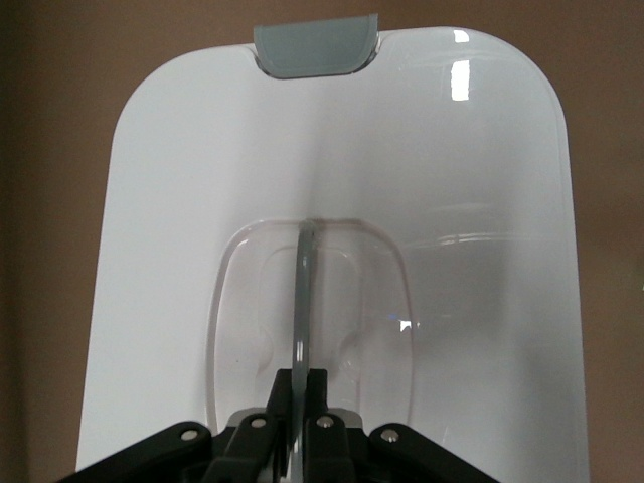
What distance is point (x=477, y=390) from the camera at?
196 millimetres
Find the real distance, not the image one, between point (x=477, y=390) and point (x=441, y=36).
192 millimetres
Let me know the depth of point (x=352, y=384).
206 millimetres
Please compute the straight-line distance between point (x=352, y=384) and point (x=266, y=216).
105 millimetres
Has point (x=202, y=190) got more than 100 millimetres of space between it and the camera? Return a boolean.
True
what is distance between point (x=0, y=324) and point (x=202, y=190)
402 millimetres
